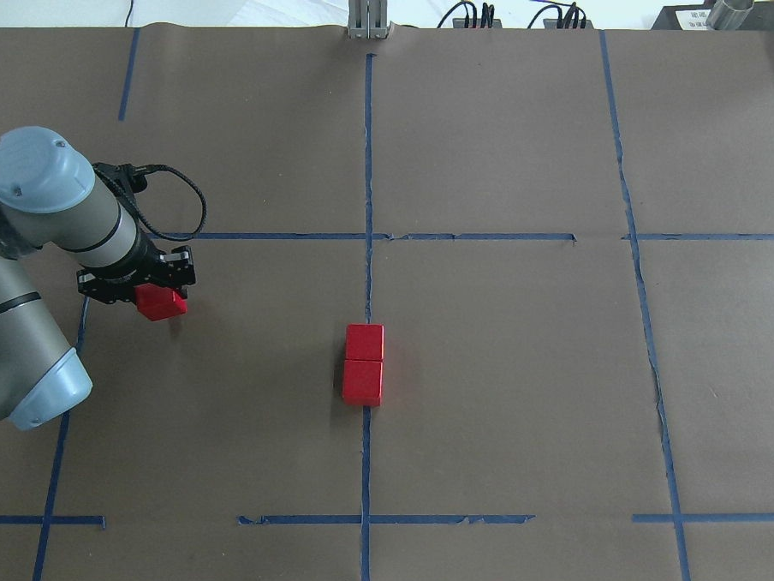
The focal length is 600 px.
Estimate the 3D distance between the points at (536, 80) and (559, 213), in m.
0.25
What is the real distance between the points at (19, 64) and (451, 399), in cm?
90.8
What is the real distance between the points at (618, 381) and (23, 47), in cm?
110.4
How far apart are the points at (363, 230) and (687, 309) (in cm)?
48.2
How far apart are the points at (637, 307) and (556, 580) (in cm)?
38.9
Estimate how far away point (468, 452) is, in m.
0.79
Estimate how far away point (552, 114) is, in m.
0.98
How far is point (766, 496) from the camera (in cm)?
76.9
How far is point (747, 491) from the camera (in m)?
0.77
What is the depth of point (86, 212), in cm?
55.3
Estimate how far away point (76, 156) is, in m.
0.53
